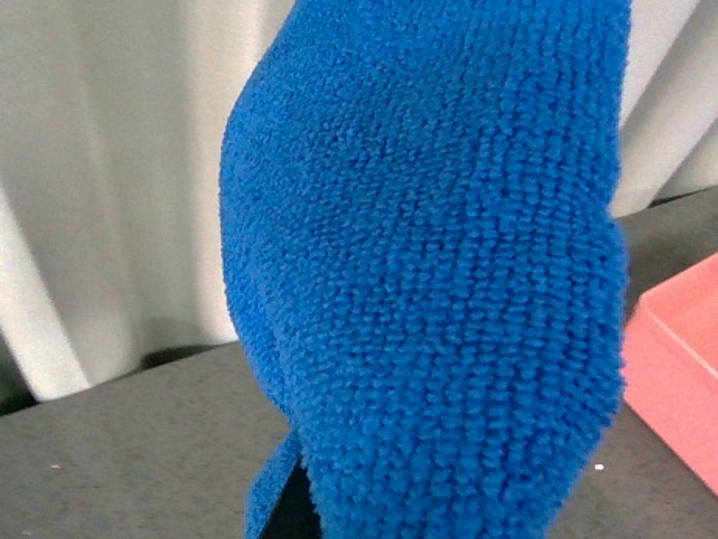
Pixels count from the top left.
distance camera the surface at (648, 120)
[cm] 63.4 cm
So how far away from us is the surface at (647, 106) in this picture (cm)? 61.8 cm
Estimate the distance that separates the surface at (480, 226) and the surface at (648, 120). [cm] 63.9 cm
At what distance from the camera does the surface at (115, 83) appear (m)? 0.364 m
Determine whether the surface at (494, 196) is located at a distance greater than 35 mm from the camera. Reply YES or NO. YES
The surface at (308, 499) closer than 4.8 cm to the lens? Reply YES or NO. NO
